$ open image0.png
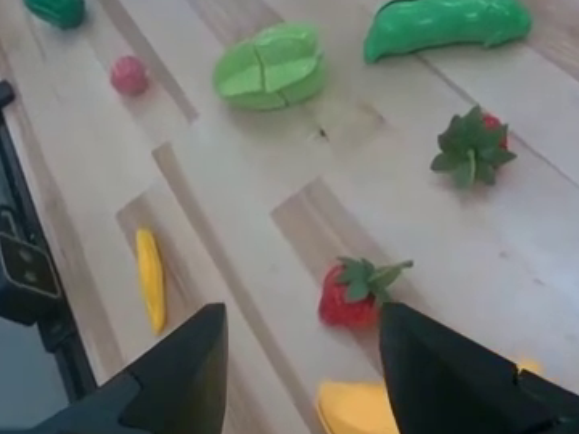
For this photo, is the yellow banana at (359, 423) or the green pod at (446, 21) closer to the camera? the yellow banana
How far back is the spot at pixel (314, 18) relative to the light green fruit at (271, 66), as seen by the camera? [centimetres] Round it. approximately 6 cm
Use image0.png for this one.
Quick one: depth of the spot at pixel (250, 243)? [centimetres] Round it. approximately 31 cm
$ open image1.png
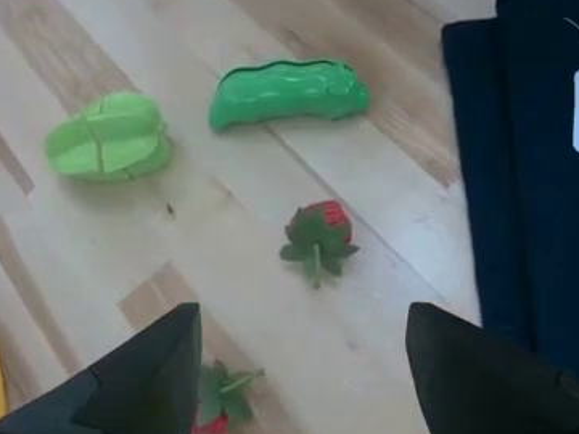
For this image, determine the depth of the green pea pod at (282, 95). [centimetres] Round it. approximately 30 cm
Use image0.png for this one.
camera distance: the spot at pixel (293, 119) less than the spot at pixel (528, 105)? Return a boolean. false
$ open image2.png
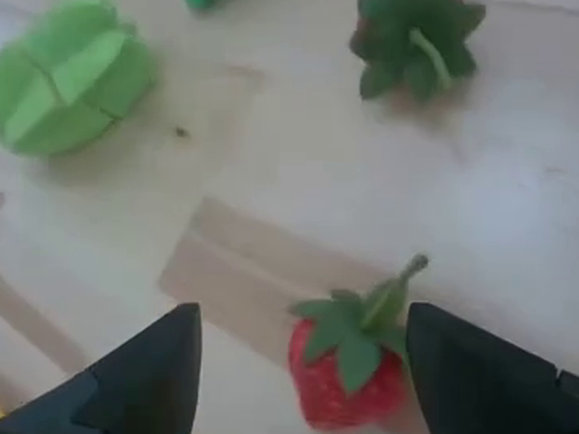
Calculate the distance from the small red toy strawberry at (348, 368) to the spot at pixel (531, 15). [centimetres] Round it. approximately 12 cm
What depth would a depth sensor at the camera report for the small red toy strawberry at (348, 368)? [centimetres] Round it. approximately 12 cm
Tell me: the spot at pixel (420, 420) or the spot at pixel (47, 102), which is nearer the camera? the spot at pixel (420, 420)
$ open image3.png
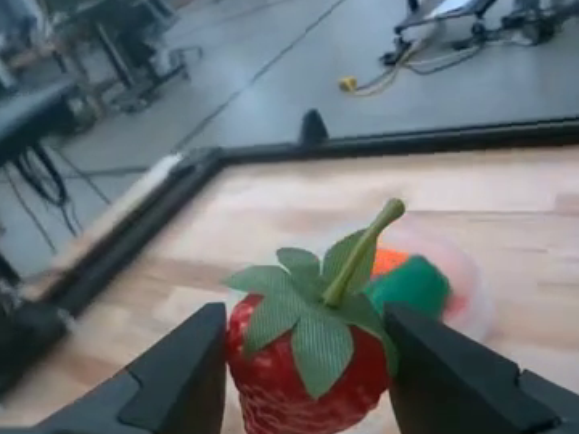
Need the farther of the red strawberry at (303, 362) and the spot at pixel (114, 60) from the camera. the spot at pixel (114, 60)
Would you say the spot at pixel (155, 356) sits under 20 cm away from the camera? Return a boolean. true
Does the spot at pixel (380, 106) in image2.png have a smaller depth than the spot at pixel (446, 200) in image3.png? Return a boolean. true
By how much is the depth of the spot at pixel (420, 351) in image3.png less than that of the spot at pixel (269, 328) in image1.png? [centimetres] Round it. 19 cm
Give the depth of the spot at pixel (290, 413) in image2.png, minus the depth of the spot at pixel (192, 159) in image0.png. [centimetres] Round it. -20 cm
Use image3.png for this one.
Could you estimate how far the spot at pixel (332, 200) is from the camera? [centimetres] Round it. approximately 56 cm
